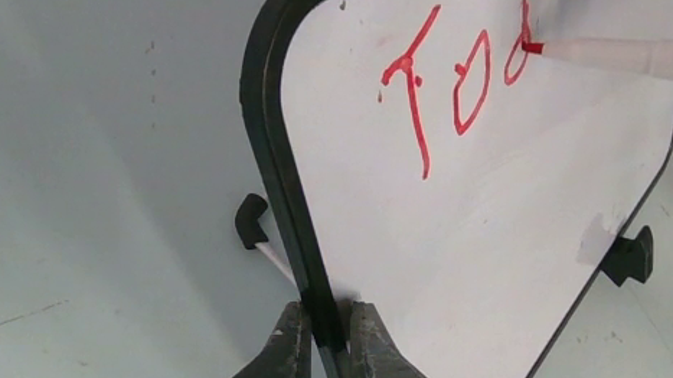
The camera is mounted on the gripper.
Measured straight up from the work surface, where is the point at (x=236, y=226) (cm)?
0.0 centimetres
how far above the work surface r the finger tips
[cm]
12.4 centimetres
